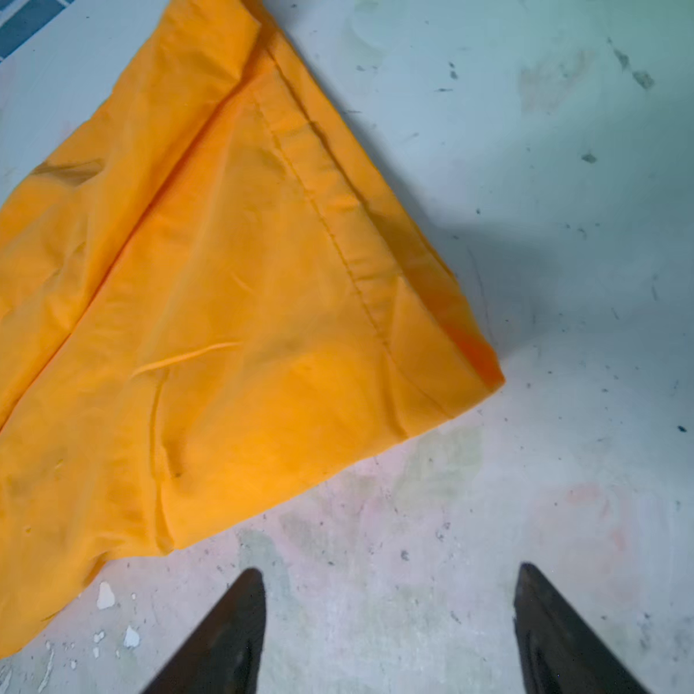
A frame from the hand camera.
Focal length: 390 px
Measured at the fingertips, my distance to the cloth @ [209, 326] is 16.2 cm.
